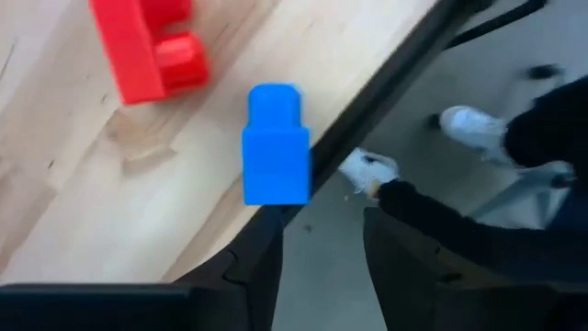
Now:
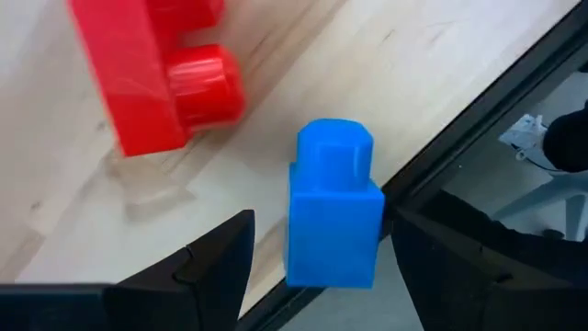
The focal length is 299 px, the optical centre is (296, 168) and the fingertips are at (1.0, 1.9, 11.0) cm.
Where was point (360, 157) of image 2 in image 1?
[292, 105]
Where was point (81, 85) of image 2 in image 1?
[90, 67]
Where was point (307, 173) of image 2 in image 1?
[256, 118]
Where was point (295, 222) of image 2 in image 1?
[248, 155]
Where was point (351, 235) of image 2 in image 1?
[286, 161]
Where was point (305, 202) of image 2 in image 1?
[254, 139]
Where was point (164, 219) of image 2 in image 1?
[153, 173]
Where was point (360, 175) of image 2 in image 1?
[292, 117]
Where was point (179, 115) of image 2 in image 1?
[162, 79]
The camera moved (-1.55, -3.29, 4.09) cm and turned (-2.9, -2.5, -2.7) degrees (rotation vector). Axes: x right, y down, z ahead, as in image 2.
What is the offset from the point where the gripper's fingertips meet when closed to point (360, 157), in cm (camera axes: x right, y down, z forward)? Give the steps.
Match in image 1: (292, 105)
Lens distortion: small
With the camera's turn undone = (292, 105) rotated by (2.9, 2.5, 2.7) degrees = (308, 89)
Shift in y = 89 - 157 = -68 px
Pixels from centre = 89 - 168 = -79 px
Depth = (focal length · move down - pixels from centre · move ahead) / shift = (299 · (-3.29) - (-79) · 4.09) / (-68) = (-983.71 - (-323.11)) / (-68) = -660.6 / (-68) = 9.7 cm
Right of the camera = (x - centre x) · depth / focal length = (360 - 296) · 9.7 / 299 = 2.1 cm
Down from the camera = (y - centre y) · depth / focal length = (157 - 168) · 9.7 / 299 = -0.4 cm
From the fingertips = (right, down, depth) - fingertips = (2.1, -0.4, 9.7) - (1.0, 1.9, 11.0) = (1.1, -2.3, -1.3) cm
Would closing now pinch that exact spot? no
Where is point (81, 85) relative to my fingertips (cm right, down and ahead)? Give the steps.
Match in image 1: (90, 67)
Lens distortion: small
With the camera's turn undone = (90, 67) rotated by (2.9, 2.5, 2.7) degrees = (110, 44)
Shift in y = 44 - 85 = -41 px
Pixels from centre = 44 - 168 = -124 px
Depth = (focal length · move down - pixels from centre · move ahead) / shift = (299 · (-3.29) - (-124) · 4.09) / (-41) = (-983.71 - (-507.16)) / (-41) = -476.55 / (-41) = 11.6 cm
Right of the camera ≈ -8.5 cm
Down from the camera ≈ -3.3 cm
From the fingertips = (right, down, depth) - fingertips = (-8.5, -3.3, 11.6) - (1.0, 1.9, 11.0) = (-9.5, -5.2, 0.6) cm
Would closing now pinch that exact spot? no
